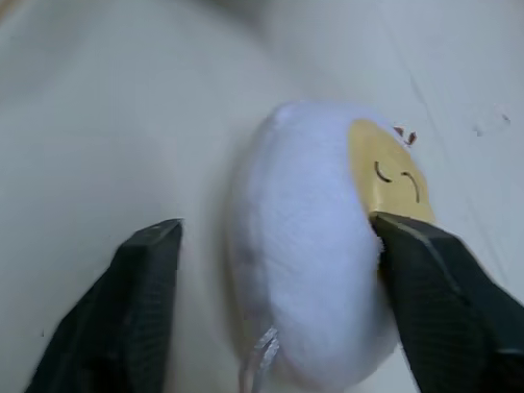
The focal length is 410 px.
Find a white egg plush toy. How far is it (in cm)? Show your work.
Pixel: (325, 165)
Opposite edges: (319, 103), (344, 388)
Apparent size = √((344 − 319)² + (388 − 103)²) = 286 px
Real size ≈ 7.3 cm
Distance = focal length × real size ÷ apparent size = 410 × 7.3 ÷ 286 = 10.5 cm
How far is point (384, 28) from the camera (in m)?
0.208
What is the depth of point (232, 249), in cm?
9.6
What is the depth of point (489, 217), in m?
0.208
